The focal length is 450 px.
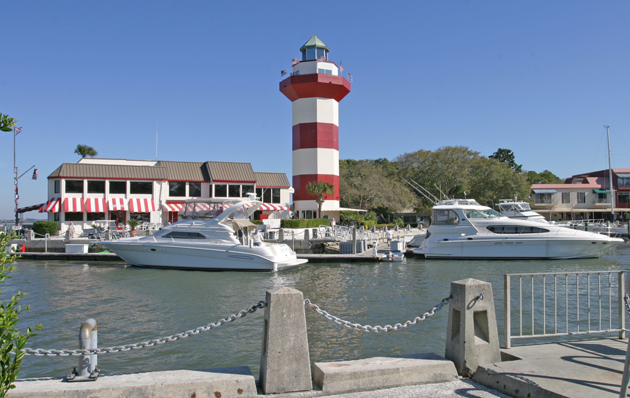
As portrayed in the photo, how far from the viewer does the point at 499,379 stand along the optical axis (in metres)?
4.89

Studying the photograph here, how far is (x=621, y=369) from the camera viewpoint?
16.4ft

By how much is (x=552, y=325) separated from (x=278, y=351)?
8810 millimetres

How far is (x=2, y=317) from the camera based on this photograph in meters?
3.43

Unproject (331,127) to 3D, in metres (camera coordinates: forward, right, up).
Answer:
(42.50, 1.55, 6.81)

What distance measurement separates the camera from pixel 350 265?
24.3 metres

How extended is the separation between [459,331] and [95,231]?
104ft

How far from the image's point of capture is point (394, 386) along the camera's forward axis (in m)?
4.98

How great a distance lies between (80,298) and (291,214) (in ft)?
92.1

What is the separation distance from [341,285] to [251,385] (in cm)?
1308

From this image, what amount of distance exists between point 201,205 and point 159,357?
49.4 ft

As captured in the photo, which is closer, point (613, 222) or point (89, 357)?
point (89, 357)

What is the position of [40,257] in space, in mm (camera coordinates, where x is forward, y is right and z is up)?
(27516, -16899, -3577)

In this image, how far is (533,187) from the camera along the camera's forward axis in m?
57.9

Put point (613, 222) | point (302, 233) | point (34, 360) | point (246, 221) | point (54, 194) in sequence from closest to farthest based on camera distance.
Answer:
1. point (34, 360)
2. point (246, 221)
3. point (302, 233)
4. point (54, 194)
5. point (613, 222)

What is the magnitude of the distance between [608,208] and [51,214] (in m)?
61.6

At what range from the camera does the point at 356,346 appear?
9375 mm

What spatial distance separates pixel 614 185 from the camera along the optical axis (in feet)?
188

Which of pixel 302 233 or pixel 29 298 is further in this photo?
pixel 302 233

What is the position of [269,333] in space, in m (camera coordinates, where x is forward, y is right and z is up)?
(4.85, -0.49, -1.46)

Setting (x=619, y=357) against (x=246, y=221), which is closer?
(x=619, y=357)

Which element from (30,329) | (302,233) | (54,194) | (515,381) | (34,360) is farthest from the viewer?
(54,194)

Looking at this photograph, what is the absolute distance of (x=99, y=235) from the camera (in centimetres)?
3062
